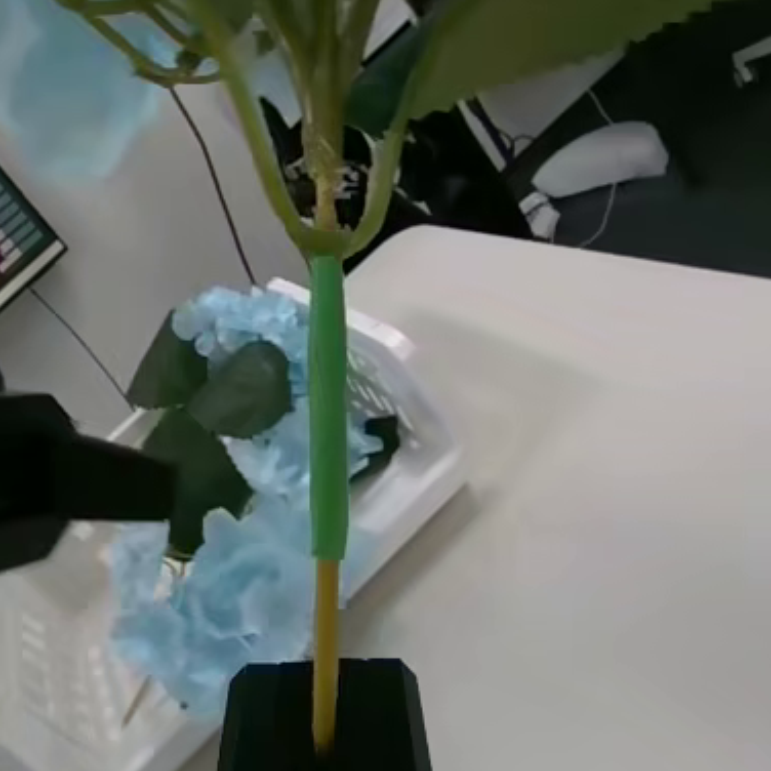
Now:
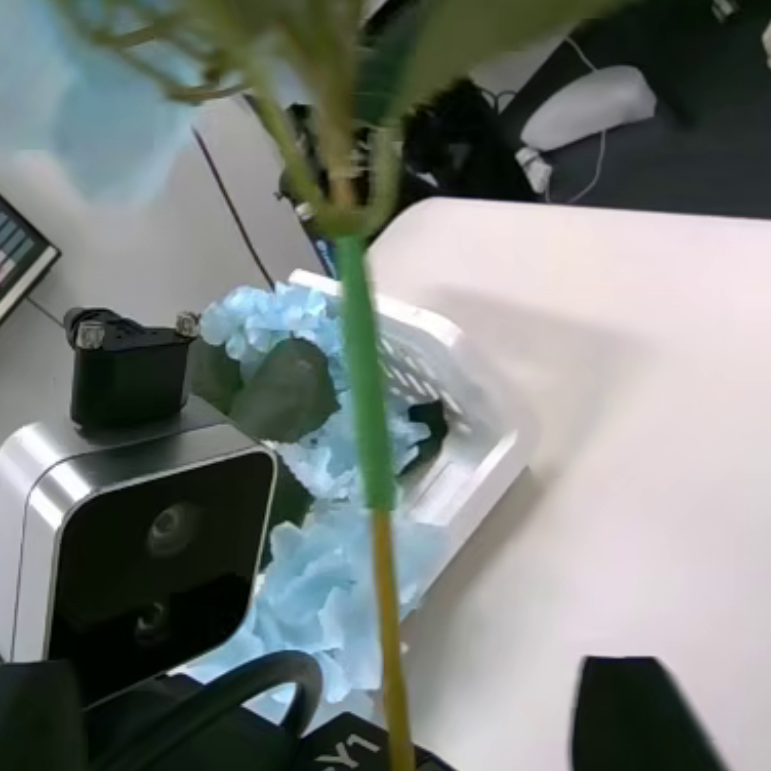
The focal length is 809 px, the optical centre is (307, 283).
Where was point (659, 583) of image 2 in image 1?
[571, 605]
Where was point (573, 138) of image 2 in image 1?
[583, 187]
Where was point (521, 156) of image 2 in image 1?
[530, 200]
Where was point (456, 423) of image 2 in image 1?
[407, 439]
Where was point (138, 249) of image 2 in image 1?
[144, 252]
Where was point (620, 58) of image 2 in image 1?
[637, 114]
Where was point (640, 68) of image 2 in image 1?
[656, 126]
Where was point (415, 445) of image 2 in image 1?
[365, 457]
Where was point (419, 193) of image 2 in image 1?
[410, 220]
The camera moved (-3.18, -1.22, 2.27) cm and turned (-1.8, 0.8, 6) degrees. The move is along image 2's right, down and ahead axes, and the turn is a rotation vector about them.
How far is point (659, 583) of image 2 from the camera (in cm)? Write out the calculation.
In image 1: (571, 605)
Lens distortion: small
Corrected for the turn = (571, 605) rotated by (1.8, -0.8, -6) degrees = (586, 546)
Disparity in x = 586 - 659 = -73 px
Pixels from centre = 586 - 307 = 279 px
Depth = (focal length · move right - pixels from centre · move ahead) / disparity = (809 · (-3.18) - 279 · 2.27) / (-73) = (-2572.62 - 633.33) / (-73) = -3205.95 / (-73) = 43.9 cm
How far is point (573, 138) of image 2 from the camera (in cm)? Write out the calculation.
In image 1: (583, 187)
Lens distortion: small
Corrected for the turn = (583, 187) rotated by (1.8, -0.8, -6) degrees = (559, 134)
Disparity in x = 559 - 573 = -14 px
Pixels from centre = 559 - 307 = 252 px
Depth = (focal length · move right - pixels from centre · move ahead) / disparity = (809 · (-3.18) - 252 · 2.27) / (-14) = (-2572.62 - 572.04) / (-14) = -3144.66 / (-14) = 224.6 cm
